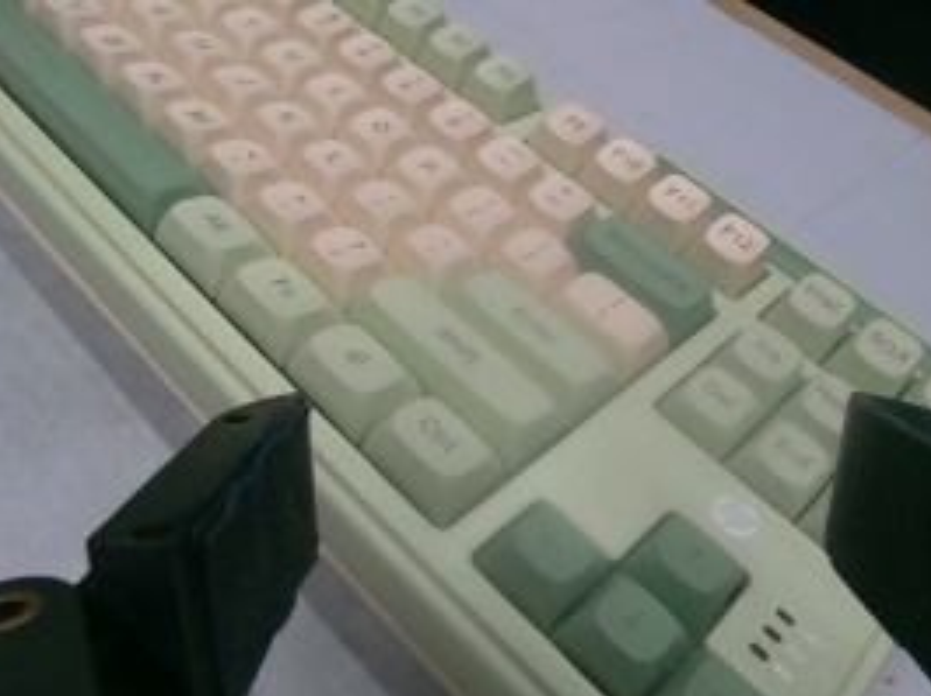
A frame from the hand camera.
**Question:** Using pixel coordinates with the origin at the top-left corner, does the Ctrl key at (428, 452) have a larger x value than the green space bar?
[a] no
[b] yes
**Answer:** b

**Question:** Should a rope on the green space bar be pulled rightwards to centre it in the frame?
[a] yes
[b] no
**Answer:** a

